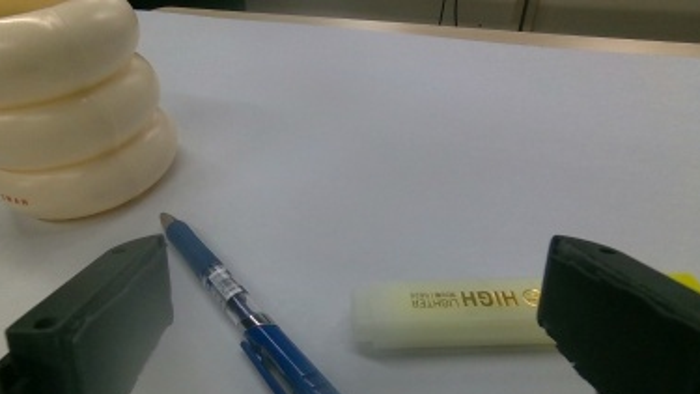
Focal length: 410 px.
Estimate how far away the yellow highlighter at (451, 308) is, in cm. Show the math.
Real size ≈ 2.2 cm
Edges: (451, 282), (453, 346)
Size in pixels = √((453 − 451)² + (346 − 282)²) = 64 px
Distance = focal length × real size ÷ size in pixels = 410 × 2.2 ÷ 64 = 14.1 cm
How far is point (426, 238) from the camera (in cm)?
18.5
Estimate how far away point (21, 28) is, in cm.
16.2
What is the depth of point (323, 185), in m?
0.22
